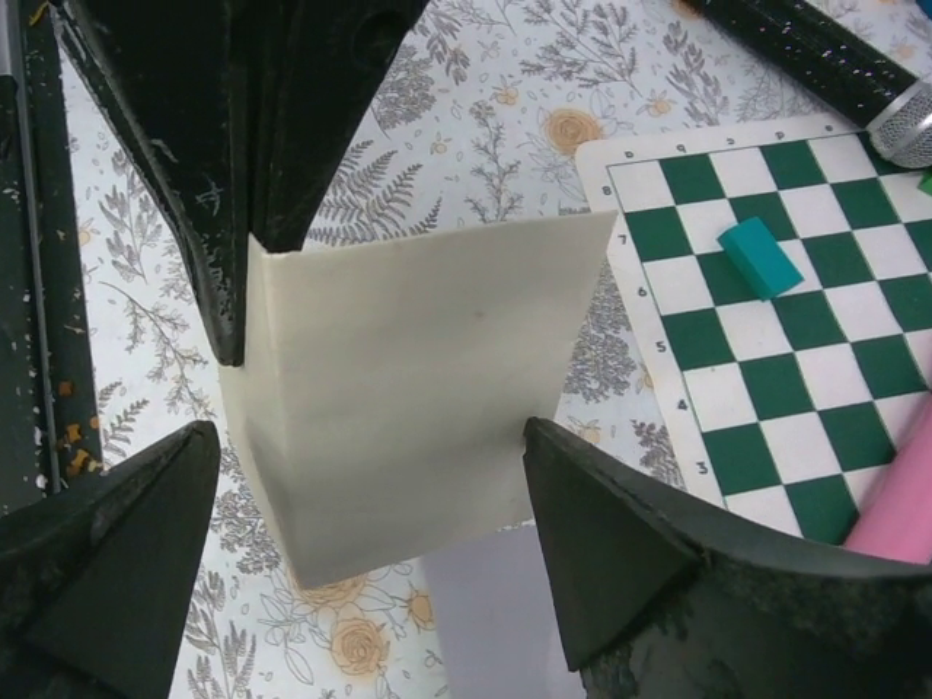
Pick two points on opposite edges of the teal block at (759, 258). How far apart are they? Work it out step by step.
Real size ≈ 5.0 cm
Edges: (736, 226), (783, 292)
Size in the image = √((783 - 736)² + (292 - 226)²) = 81 px
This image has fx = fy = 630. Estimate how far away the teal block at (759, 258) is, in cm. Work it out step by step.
Depth = focal length · real size / size in the image = 630 · 5.0 / 81 = 38.9 cm
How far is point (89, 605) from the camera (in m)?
0.084
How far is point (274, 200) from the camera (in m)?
0.105
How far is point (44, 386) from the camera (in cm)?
36.4
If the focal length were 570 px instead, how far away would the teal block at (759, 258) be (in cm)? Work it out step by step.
Depth = focal length · real size / size in the image = 570 · 5.0 / 81 = 35.2 cm
